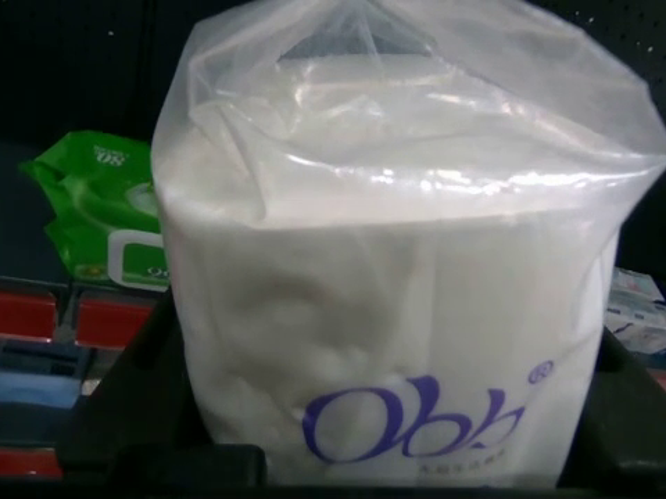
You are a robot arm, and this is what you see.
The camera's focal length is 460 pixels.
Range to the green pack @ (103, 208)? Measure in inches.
10.6 in
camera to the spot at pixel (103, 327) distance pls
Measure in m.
0.341 m
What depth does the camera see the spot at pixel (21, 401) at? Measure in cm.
62.6 cm
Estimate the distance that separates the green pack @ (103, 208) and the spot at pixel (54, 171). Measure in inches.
1.6 in
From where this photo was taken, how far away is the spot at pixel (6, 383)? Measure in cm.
61.2 cm
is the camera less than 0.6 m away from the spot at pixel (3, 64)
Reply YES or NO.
YES
